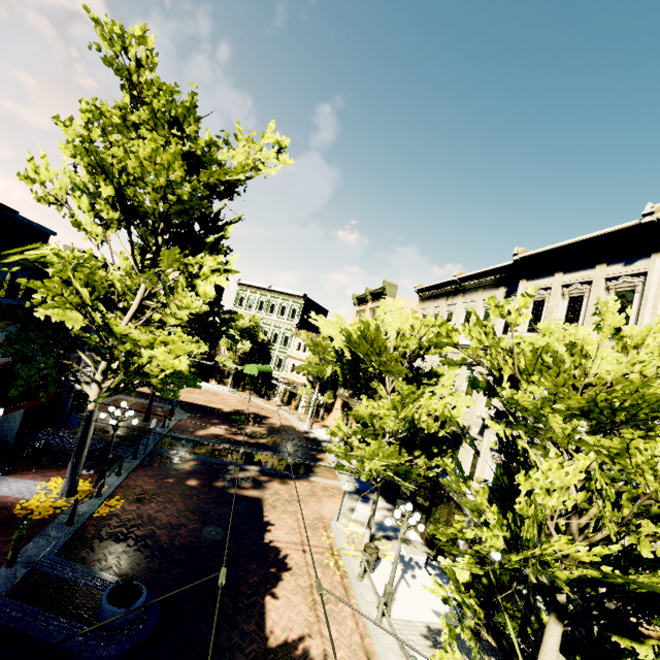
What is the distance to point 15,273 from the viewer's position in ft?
44.0

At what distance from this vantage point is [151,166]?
11.2 metres

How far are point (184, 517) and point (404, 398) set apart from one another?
10404mm

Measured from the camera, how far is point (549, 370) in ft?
23.6

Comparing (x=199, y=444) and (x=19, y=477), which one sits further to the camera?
(x=199, y=444)

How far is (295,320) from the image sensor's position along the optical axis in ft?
141

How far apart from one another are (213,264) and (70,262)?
4.67 m

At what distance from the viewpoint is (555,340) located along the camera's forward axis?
25.3 feet

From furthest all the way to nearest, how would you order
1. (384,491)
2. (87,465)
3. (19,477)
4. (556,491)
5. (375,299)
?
(375,299) → (384,491) → (87,465) → (19,477) → (556,491)

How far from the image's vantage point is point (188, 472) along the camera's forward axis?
57.8 ft

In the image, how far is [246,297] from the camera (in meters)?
45.6

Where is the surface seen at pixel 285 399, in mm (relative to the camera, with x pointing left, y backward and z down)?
(5667, -41688, 8793)

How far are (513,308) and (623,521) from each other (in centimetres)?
379

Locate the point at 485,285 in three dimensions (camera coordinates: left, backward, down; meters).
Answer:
(-8.13, -17.30, -2.35)

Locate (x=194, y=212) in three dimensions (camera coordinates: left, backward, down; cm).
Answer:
(507, -1234, -438)

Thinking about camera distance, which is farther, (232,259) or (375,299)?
(375,299)

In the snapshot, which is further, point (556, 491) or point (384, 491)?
point (384, 491)

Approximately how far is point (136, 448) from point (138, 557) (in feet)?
23.9

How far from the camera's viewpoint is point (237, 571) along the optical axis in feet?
37.6

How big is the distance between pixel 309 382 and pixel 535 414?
103ft

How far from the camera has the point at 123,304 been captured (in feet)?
47.5

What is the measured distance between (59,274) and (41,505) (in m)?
8.56

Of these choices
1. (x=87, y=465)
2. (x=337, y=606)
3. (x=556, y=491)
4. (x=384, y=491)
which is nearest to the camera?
(x=556, y=491)
